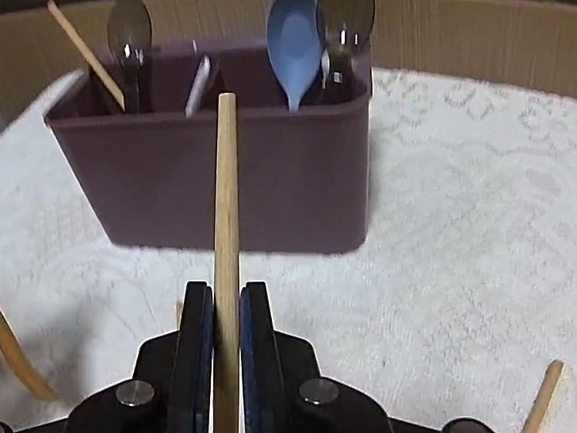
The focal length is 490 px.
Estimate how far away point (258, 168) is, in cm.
25.9
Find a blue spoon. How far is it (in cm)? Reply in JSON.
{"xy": [296, 47], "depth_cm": 28.4}
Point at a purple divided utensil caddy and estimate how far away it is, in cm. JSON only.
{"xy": [146, 170], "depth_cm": 28.0}
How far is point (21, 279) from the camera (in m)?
0.330
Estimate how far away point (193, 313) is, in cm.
10.6
